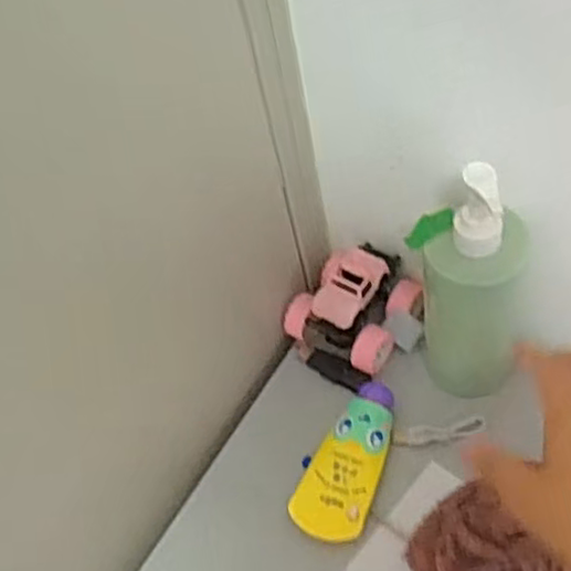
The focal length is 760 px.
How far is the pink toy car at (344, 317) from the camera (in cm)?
59.7
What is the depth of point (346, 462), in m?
0.54
